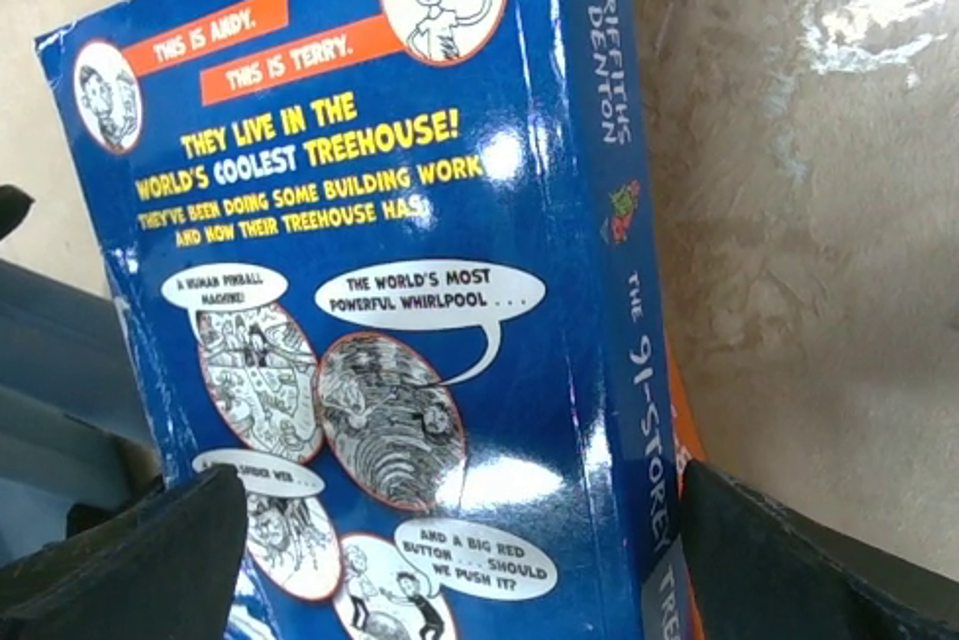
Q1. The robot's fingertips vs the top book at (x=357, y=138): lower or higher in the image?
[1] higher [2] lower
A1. 2

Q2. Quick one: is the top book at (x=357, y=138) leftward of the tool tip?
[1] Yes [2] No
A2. 1

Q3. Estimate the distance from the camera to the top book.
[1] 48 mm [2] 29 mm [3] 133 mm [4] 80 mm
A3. 3

